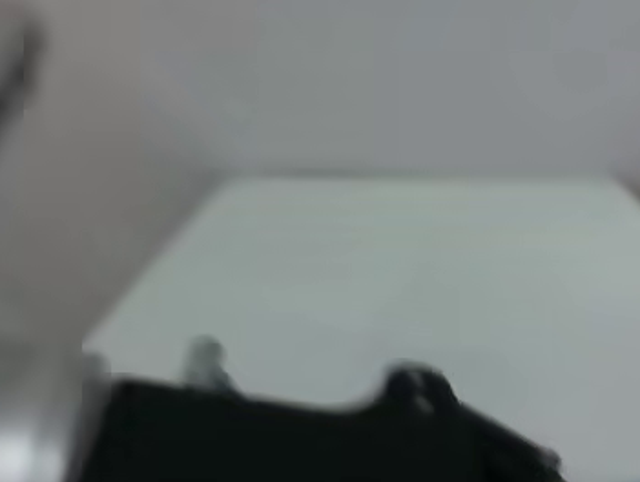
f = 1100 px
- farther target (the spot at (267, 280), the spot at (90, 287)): The spot at (90, 287).
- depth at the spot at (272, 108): 70.1 cm.
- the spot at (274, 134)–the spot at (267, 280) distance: 9.8 cm.
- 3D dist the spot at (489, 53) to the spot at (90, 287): 58.1 cm.
